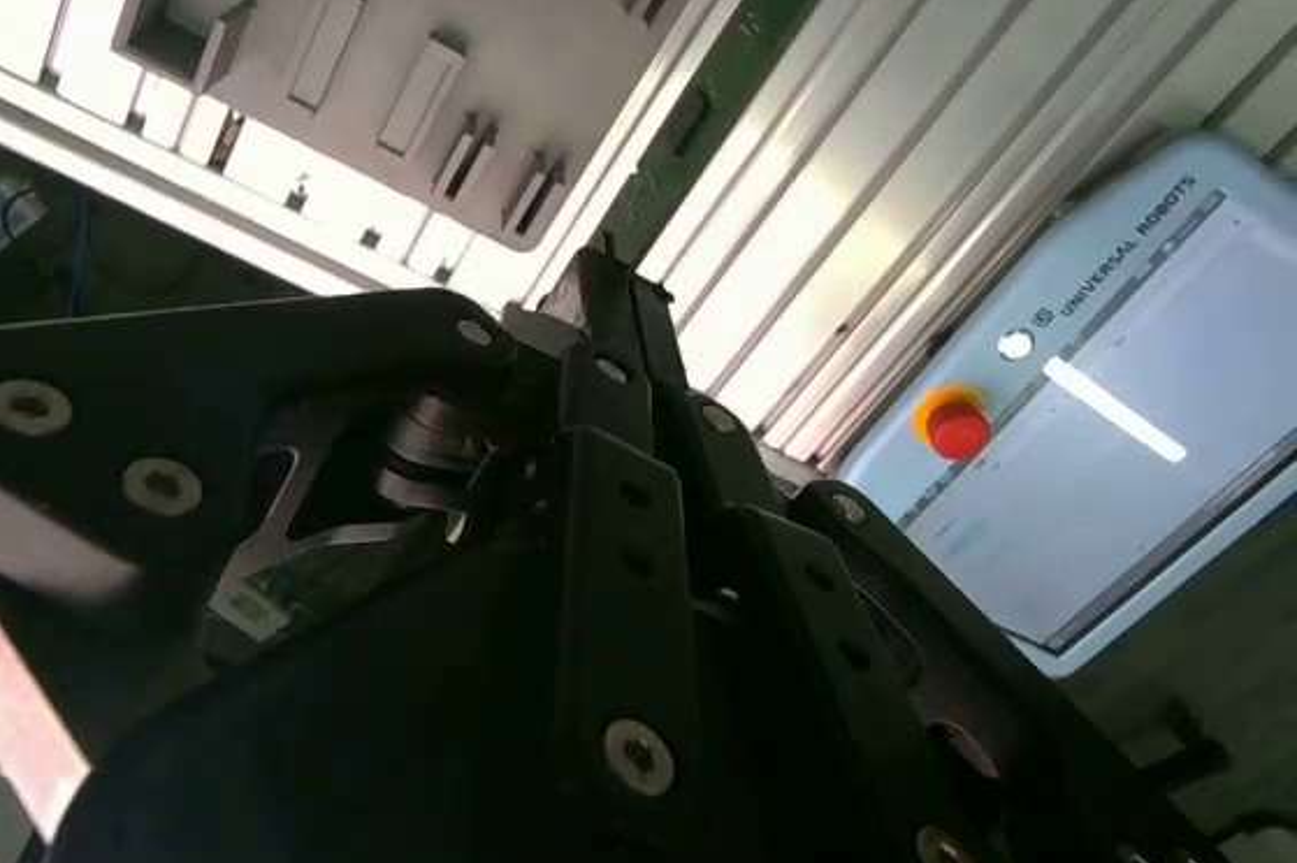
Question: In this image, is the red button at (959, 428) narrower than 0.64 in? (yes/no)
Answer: No.

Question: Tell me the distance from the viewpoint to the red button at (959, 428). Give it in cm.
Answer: 45.4

